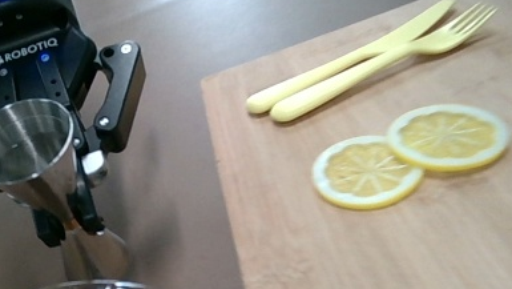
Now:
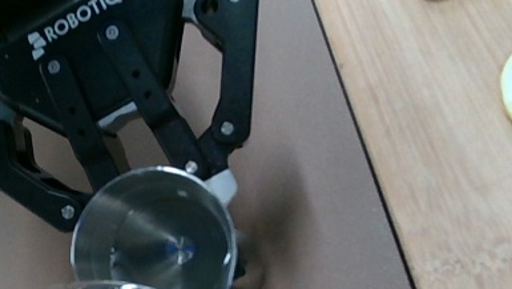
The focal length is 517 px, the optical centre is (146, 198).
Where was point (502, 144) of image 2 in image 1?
[310, 205]
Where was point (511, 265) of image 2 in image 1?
[306, 275]
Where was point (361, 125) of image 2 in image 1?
[224, 196]
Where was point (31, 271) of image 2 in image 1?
out of view
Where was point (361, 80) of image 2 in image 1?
[228, 170]
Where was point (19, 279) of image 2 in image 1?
out of view
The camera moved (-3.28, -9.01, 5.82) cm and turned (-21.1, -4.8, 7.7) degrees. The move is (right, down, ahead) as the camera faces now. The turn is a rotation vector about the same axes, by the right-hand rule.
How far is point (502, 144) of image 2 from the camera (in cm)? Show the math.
Match in image 1: (310, 205)
Lens distortion: small
With the camera's turn undone = (310, 205) rotated by (21.1, 4.8, -7.7) degrees = (360, -25)
Shift in y = -25 − 144 = -169 px
Pixels from centre = -25 − 198 = -223 px
Depth = (focal length × move down − pixels from centre × move ahead) / shift = (517 × (-9.01) − (-223) × 5.82) / (-169) = (-4658.17 − (-1297.86)) / (-169) = -3360.31 / (-169) = 19.9 cm
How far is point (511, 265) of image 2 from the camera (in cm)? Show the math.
Match in image 1: (306, 275)
Lens distortion: small
With the camera's turn undone = (306, 275) rotated by (21.1, 4.8, -7.7) degrees = (355, 55)
Shift in y = 55 − 265 = -210 px
Pixels from centre = 55 − 198 = -143 px
Depth = (focal length × move down − pixels from centre × move ahead) / shift = (517 × (-9.01) − (-143) × 5.82) / (-210) = (-4658.17 − (-832.26)) / (-210) = -3825.91 / (-210) = 18.2 cm
